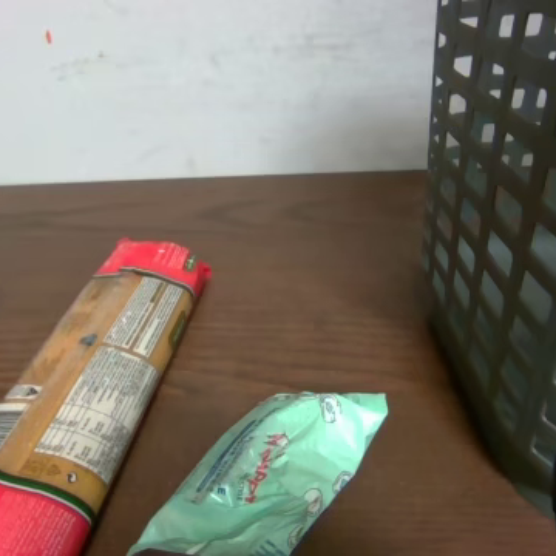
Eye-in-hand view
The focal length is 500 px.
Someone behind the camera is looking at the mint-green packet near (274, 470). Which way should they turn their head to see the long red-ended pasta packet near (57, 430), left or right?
left
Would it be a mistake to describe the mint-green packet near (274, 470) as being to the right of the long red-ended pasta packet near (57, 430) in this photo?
no
